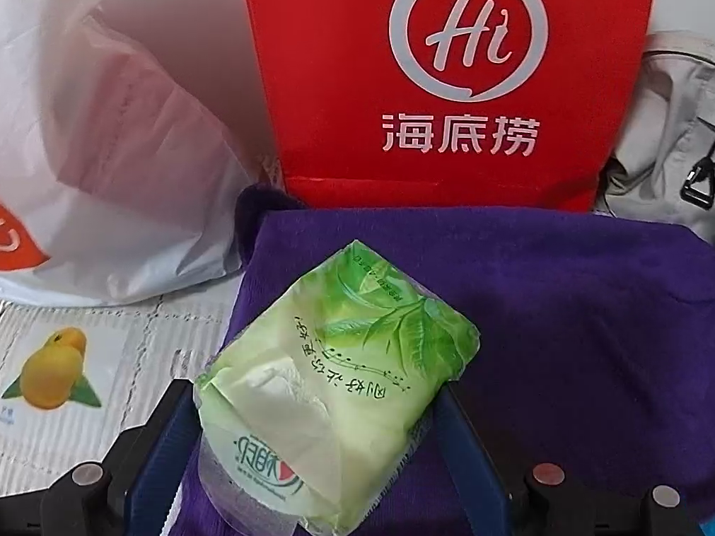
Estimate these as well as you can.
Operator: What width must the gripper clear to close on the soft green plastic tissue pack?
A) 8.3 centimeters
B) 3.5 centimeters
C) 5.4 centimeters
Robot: C)
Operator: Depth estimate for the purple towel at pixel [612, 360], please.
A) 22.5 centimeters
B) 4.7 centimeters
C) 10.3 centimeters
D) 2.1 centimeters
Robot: A)
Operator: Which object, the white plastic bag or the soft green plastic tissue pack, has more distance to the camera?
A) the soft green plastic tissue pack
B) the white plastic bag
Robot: B)
